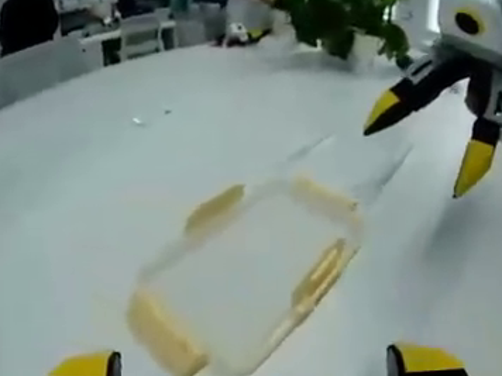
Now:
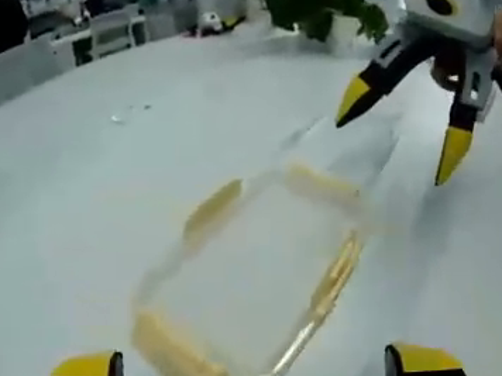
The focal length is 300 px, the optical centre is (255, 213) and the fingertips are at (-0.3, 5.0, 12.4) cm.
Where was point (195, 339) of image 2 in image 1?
[184, 326]
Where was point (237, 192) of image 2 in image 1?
[239, 196]
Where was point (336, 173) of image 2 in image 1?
[337, 187]
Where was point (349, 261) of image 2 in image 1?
[333, 266]
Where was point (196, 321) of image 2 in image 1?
[187, 310]
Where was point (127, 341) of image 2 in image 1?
[121, 320]
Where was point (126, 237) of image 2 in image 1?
[133, 229]
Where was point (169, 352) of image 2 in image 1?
[159, 336]
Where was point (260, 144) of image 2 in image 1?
[269, 154]
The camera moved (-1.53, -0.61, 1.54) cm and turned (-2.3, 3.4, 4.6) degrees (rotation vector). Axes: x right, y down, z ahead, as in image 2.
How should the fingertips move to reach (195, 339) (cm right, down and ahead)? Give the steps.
Same point in image 1: (184, 326)
Lens distortion: significant, but it mostly cancels in the depth
Without the rotation = (184, 326) rotated by (2.3, -3.4, -4.6) degrees = (175, 320)
Shift in x = 175 - 195 = -20 px
Pixels from centre = 175 - 255 = -80 px
Depth = (focal length * move right - pixels from centre * move ahead) / shift = (300 * (-1.53) - (-80) * 1.54) / (-20) = (-459 - (-123.2)) / (-20) = -335.8 / (-20) = 16.8 cm
Right of the camera ~ -3.6 cm
Down from the camera ~ 7.6 cm
Offset = (right, down, depth) - fingertips = (-3.6, 7.6, 16.8) - (-0.3, 5.0, 12.4) = (-3.3, 2.6, 4.4) cm
Would the fingertips close on that exact spot? no
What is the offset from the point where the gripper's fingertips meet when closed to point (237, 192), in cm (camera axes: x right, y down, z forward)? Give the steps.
Same point in image 1: (239, 196)
Lens distortion: small
Without the rotation = (239, 196) rotated by (2.3, -3.4, -4.6) degrees = (219, 186)
Shift in x = 219 - 237 = -18 px
Pixels from centre = 219 - 255 = -36 px
Depth = (focal length * move right - pixels from centre * move ahead) / shift = (300 * (-1.53) - (-36) * 1.54) / (-18) = (-459 - (-55.44)) / (-18) = -403.56 / (-18) = 22.4 cm
Right of the camera = (x - centre x) * depth / focal length = (237 - 255) * 22.4 / 300 = -1.3 cm
Down from the camera = (y - centre y) * depth / focal length = (192 - 213) * 22.4 / 300 = -1.6 cm
Offset = (right, down, depth) - fingertips = (-1.3, -1.6, 22.4) - (-0.3, 5.0, 12.4) = (-1.0, -6.6, 10.0) cm
Would the fingertips close on that exact spot? no
